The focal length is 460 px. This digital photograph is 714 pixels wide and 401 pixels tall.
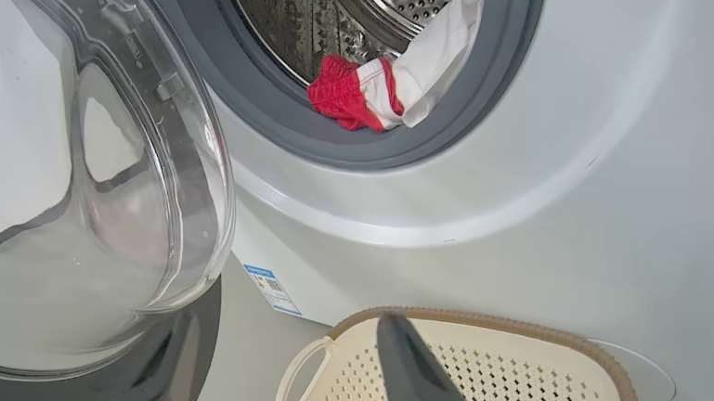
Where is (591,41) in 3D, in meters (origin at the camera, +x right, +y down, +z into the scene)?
(0.129, -0.088, 0.287)

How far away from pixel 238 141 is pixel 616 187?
0.358 metres

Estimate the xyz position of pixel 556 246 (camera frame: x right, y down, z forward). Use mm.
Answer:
(149, 37, 373)

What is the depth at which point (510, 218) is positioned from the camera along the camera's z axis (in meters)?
0.382

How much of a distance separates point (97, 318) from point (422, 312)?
357 mm

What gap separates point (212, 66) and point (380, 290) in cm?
31.2

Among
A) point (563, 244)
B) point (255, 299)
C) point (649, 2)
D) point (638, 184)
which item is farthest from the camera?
point (255, 299)

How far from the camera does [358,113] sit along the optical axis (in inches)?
18.06

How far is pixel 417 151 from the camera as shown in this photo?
0.403 meters

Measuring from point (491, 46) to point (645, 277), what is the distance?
0.196 metres

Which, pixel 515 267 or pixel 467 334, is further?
pixel 467 334

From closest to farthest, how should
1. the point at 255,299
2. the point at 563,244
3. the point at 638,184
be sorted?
the point at 638,184
the point at 563,244
the point at 255,299

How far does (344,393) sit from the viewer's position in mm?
517

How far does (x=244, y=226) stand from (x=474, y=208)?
1.076 ft

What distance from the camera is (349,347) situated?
52.4cm

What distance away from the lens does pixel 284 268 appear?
2.108 feet

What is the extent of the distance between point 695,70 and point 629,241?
0.126 meters

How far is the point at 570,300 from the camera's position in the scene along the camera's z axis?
0.404 meters

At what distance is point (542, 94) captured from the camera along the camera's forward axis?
0.323 meters

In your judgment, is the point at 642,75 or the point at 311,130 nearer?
the point at 642,75

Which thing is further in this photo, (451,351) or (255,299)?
(255,299)

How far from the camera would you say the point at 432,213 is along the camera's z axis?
440 millimetres

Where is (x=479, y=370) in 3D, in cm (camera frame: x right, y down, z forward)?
(13.3, 18.8, 51.0)
